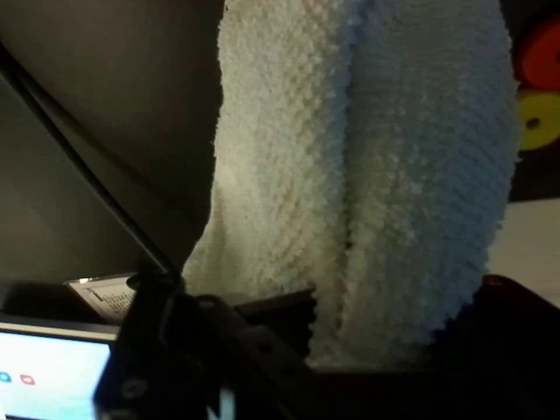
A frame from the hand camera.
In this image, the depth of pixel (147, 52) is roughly 0.24 m.
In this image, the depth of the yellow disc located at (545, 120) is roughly 0.24 m.
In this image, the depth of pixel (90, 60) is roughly 0.25 m.
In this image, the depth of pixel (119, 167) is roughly 0.31 m.
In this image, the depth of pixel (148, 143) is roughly 0.29 m.
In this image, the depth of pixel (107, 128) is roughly 0.28 m.
